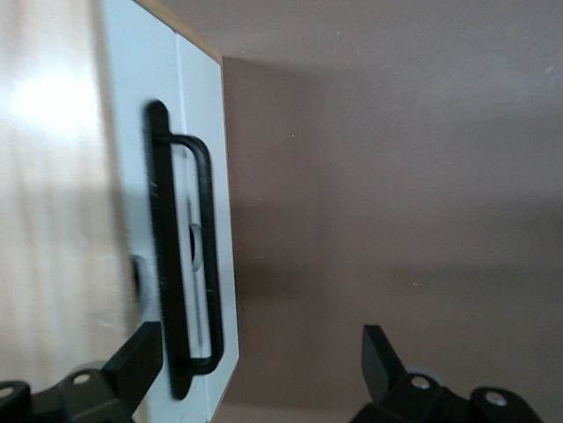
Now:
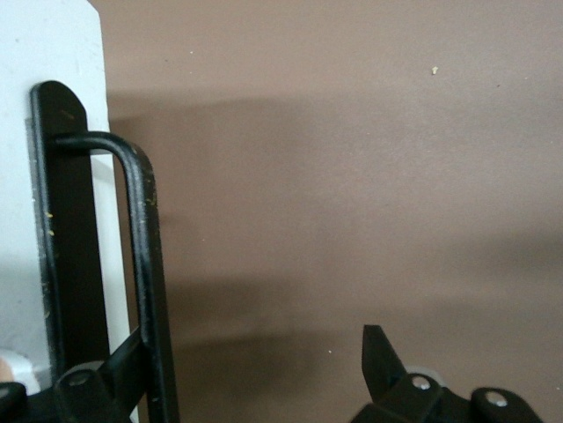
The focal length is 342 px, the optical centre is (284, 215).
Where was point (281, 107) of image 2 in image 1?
[407, 91]
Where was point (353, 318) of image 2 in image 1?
[436, 263]
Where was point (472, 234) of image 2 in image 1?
[544, 211]
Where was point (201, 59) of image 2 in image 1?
[345, 41]
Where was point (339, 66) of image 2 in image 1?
[462, 60]
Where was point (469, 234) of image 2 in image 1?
[541, 211]
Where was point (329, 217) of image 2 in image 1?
[431, 185]
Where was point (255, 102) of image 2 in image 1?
[386, 84]
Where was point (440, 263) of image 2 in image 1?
[512, 230]
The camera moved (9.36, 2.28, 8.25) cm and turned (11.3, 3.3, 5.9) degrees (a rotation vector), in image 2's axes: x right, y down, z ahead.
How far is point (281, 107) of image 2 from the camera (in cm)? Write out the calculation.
Same point in image 1: (407, 91)
Lens distortion: small
With the camera's turn undone = (407, 91) rotated by (-11.3, -3.3, -5.9) degrees = (370, 154)
Disparity in x = 370 - 281 = 89 px
Pixels from centre = 370 - 284 = 86 px
Depth = (focal length * move right - pixels from centre * move ahead) / disparity = (342 * 9.36 - 86 * 8.25) / 89 = (3201.12 - 709.5) / 89 = 2491.62 / 89 = 28.0 cm
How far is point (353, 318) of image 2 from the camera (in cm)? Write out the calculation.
Same point in image 1: (436, 263)
Lens distortion: small
With the camera's turn undone = (436, 263) rotated by (-11.3, -3.3, -5.9) degrees = (427, 317)
Disparity in x = 427 - 353 = 74 px
Pixels from centre = 427 - 284 = 143 px
Depth = (focal length * move right - pixels from centre * move ahead) / disparity = (342 * 9.36 - 143 * 8.25) / 74 = (3201.12 - 1179.75) / 74 = 2021.37 / 74 = 27.3 cm
